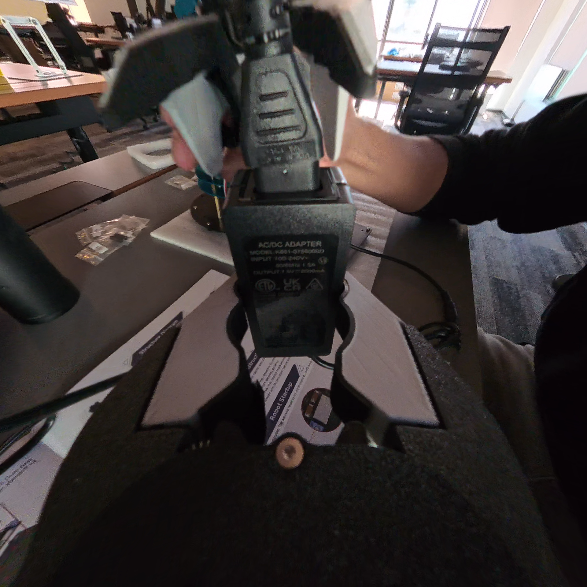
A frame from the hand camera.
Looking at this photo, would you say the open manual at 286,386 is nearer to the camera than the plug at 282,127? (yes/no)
no
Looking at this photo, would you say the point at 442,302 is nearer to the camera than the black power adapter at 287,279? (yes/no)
no
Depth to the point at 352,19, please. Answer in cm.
7.0 cm
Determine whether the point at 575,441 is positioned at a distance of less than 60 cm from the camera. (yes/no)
yes
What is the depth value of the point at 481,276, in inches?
56.3 in
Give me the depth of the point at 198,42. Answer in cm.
10.6 cm
